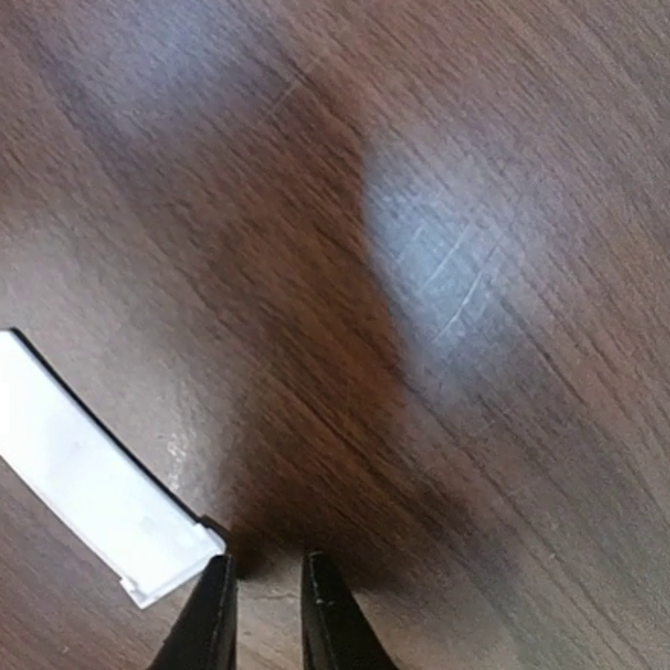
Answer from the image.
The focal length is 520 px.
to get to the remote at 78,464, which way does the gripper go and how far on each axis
It needs 0.04 m to the left, 0.02 m up and 0.01 m forward.
